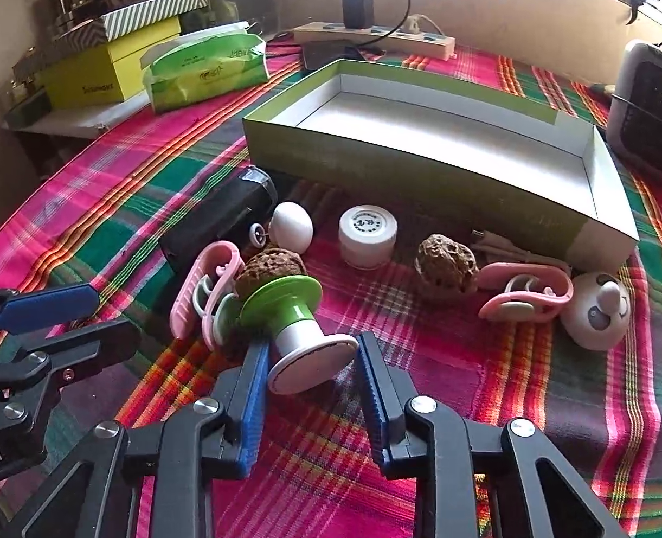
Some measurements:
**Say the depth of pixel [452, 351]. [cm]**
~12.9 cm

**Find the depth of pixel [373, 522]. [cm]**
~8.9 cm

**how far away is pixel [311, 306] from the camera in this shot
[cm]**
~12.3 cm

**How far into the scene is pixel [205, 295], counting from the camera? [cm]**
~13.9 cm

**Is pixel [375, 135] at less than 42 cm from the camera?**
Yep

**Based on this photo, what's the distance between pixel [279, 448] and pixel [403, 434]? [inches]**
~2.1 in

